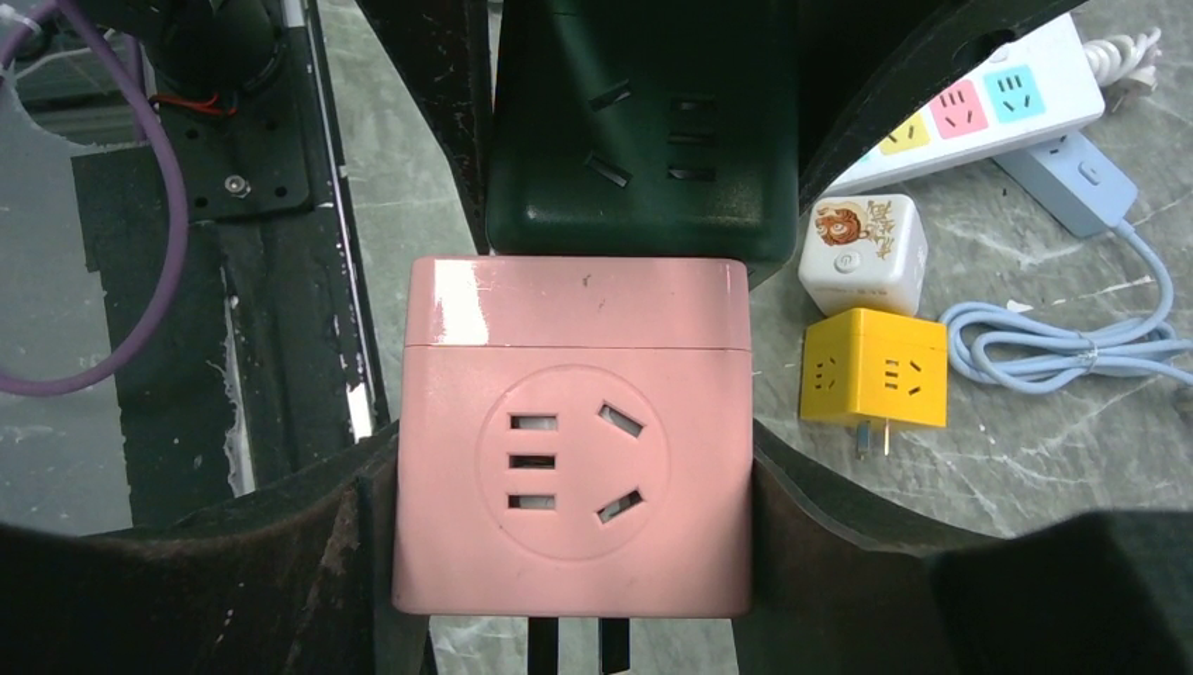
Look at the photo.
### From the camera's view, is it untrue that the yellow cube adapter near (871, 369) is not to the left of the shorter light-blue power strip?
Yes.

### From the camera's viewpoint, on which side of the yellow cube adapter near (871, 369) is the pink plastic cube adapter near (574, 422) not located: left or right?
Right.

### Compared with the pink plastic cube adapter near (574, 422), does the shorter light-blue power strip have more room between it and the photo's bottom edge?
Yes.

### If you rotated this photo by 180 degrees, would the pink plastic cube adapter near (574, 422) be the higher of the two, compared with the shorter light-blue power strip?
Yes.

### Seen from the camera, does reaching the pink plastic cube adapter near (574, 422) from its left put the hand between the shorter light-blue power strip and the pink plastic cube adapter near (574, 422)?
No.

